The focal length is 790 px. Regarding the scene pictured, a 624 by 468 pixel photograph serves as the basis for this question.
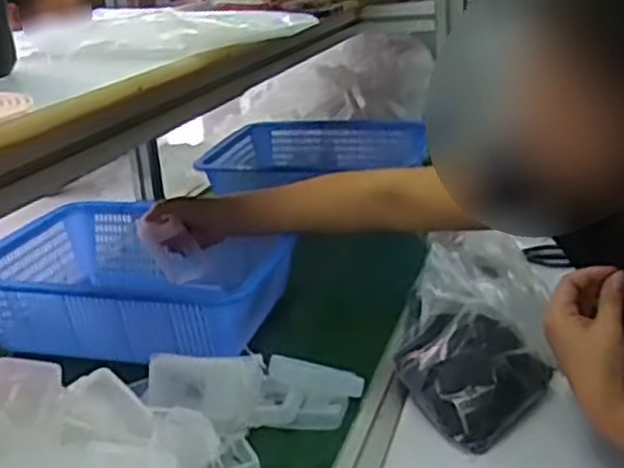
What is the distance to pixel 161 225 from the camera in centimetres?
105.1

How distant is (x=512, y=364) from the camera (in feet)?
2.68

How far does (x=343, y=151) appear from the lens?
5.876 ft

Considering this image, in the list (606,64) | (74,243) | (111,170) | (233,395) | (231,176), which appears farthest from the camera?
(111,170)

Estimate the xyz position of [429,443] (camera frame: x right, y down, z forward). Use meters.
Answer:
(0.114, 0.205, 0.788)

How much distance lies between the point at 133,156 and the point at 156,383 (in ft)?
2.58

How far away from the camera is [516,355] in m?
0.82

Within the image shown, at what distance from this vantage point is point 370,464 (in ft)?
2.51

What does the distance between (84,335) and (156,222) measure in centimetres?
17.9

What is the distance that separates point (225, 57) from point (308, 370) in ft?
1.13

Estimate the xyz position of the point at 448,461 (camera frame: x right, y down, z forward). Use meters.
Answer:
(0.128, 0.214, 0.760)

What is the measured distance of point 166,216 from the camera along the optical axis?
105.8 cm

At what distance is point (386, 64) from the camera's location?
206.9 cm

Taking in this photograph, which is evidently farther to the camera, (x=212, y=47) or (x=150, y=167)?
(x=150, y=167)

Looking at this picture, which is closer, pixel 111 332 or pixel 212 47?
pixel 212 47

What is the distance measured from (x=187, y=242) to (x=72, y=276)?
278 millimetres

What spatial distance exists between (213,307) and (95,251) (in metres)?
0.44

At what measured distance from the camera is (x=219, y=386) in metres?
0.80

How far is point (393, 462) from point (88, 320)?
0.41 m

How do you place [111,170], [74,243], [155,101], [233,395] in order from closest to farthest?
1. [155,101]
2. [233,395]
3. [74,243]
4. [111,170]

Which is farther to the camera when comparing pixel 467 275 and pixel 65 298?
pixel 65 298

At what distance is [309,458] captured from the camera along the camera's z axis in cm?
87.1

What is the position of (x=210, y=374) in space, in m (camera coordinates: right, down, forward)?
(-0.103, 0.141, 0.799)
